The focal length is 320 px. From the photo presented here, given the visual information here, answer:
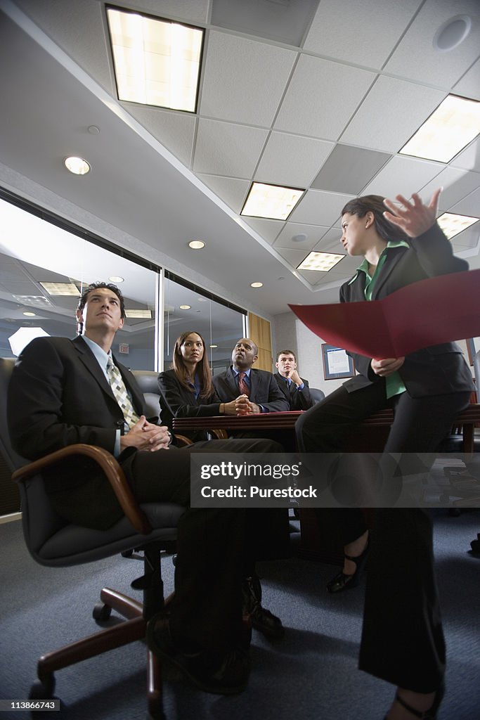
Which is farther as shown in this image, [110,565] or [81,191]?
[81,191]

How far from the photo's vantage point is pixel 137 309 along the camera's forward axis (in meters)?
4.77

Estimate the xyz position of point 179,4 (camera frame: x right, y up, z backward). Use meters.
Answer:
(-0.38, 2.22, -2.02)

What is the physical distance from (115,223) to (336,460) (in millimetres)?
4064

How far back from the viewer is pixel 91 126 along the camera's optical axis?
2.77 metres

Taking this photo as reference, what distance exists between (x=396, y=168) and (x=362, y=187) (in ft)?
1.29

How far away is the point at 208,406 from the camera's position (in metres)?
2.03

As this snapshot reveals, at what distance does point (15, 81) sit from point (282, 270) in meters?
3.87

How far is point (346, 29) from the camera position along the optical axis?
84.5 inches

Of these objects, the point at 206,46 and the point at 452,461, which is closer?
the point at 206,46

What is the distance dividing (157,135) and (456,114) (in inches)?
102

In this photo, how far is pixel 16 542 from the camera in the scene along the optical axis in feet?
7.44

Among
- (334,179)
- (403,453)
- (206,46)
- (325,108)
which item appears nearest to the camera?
(403,453)

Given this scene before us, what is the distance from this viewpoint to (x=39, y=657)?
1057 mm

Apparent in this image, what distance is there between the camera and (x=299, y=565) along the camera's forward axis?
1705mm

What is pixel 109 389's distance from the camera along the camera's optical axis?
3.96 feet

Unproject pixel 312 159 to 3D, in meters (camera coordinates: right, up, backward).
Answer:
(0.73, 2.02, -3.26)

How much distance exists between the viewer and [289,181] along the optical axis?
356 cm

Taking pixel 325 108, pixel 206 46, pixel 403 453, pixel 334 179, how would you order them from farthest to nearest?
pixel 334 179 > pixel 325 108 > pixel 206 46 > pixel 403 453

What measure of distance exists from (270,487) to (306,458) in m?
0.18

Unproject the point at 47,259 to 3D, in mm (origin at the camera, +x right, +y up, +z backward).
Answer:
(-2230, 1168, -3738)

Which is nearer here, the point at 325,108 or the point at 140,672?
the point at 140,672

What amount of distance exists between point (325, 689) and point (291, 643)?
0.22 meters
